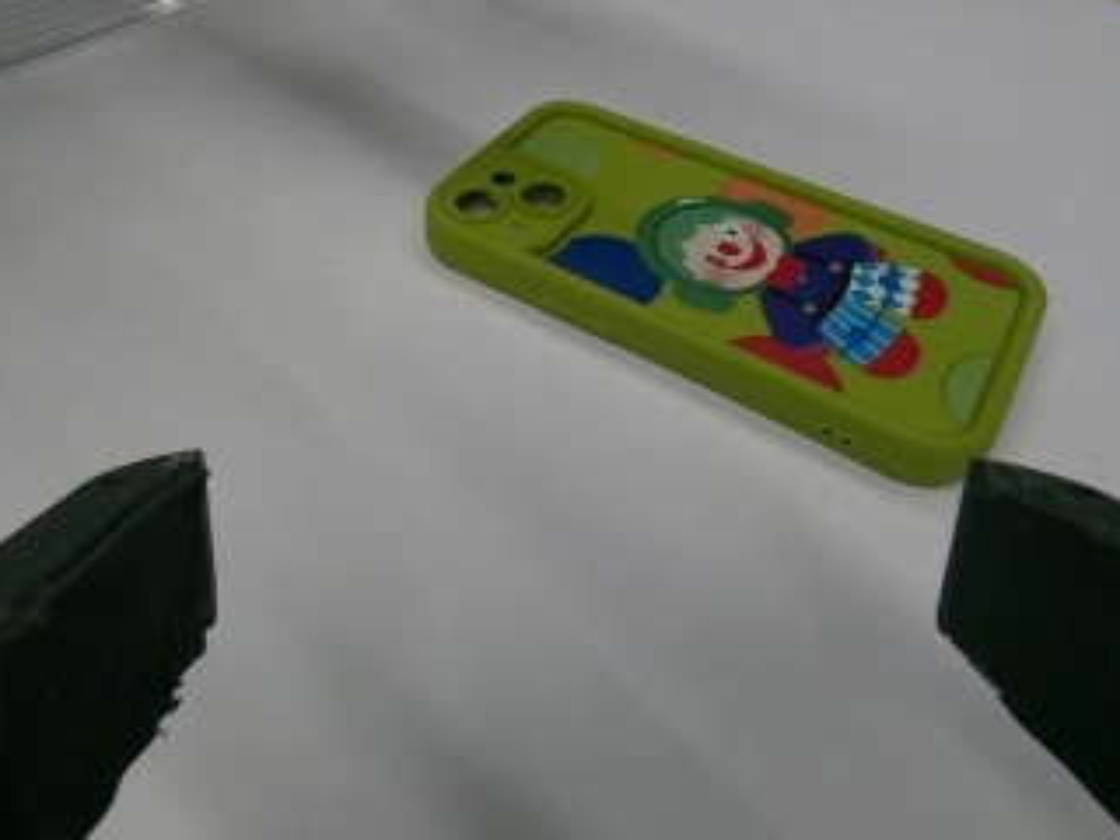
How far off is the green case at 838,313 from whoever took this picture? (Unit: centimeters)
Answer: 18.4 cm
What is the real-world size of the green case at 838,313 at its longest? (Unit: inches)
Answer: 5.9 in
